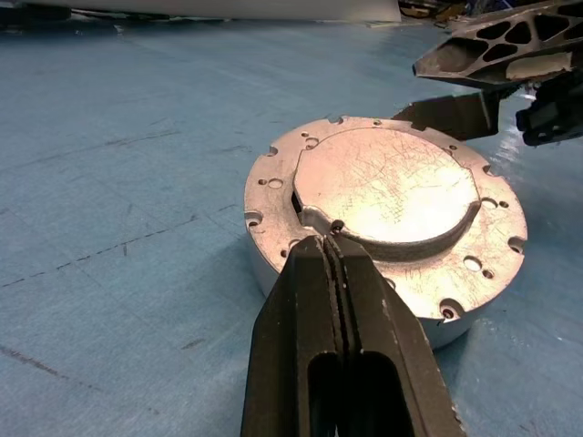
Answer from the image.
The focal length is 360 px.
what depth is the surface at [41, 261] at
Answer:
Around 13.1 cm
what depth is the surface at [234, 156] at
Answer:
Around 21.8 cm
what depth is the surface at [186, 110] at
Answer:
Around 26.6 cm
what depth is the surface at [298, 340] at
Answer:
Around 5.9 cm
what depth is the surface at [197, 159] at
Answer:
Around 20.9 cm
